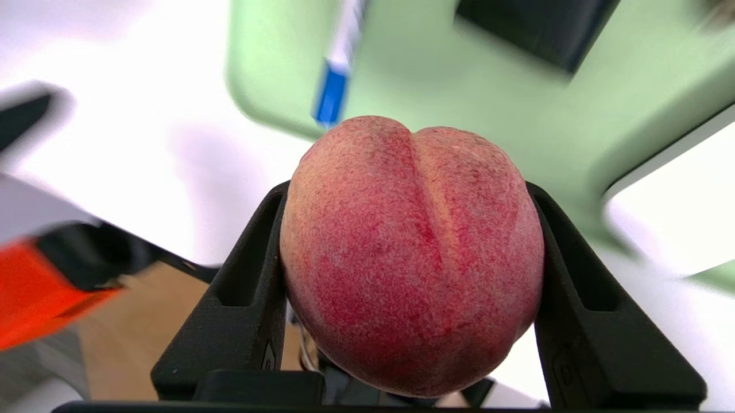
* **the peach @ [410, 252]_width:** 6.1 centimeters
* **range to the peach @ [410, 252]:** 7.3 centimeters
